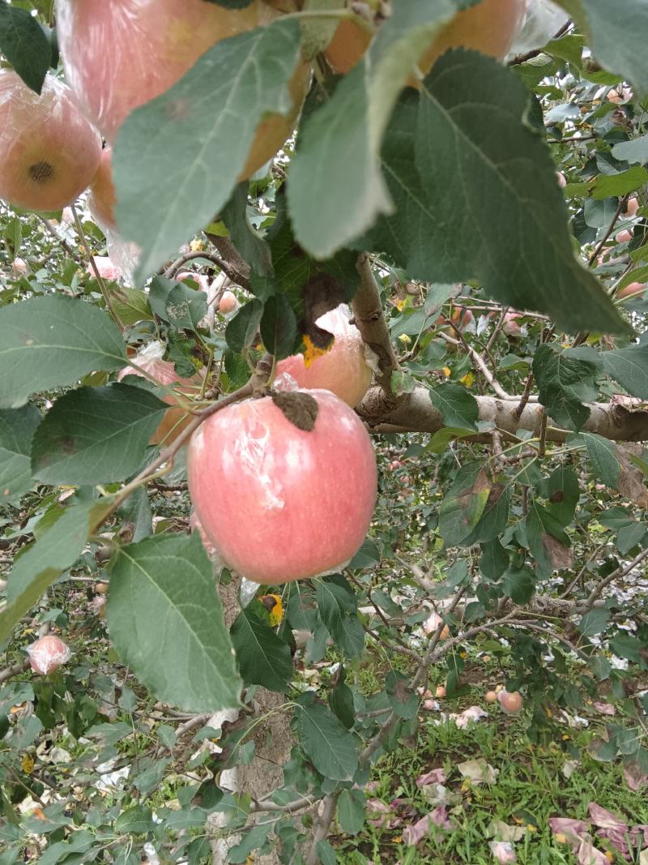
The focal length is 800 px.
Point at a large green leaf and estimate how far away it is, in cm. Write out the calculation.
Pixel: (482, 196)
Edges: (412, 90), (565, 328)
Apparent span = √((565 - 412)² + (328 - 90)²) = 283 px
Real span ≈ 8.2 cm
Depth = focal length × real span / apparent span = 800 × 8.2 / 283 = 23.2 cm
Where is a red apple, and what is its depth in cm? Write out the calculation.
Pixel: (283, 487)
Edges: (188, 460), (371, 515)
Apparent span = √((371 - 188)² + (515 - 460)²) = 191 px
Real span ≈ 8.3 cm
Depth = focal length × real span / apparent span = 800 × 8.3 / 191 = 34.8 cm
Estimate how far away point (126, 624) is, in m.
0.278
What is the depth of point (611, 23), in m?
0.239
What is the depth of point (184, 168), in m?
0.210
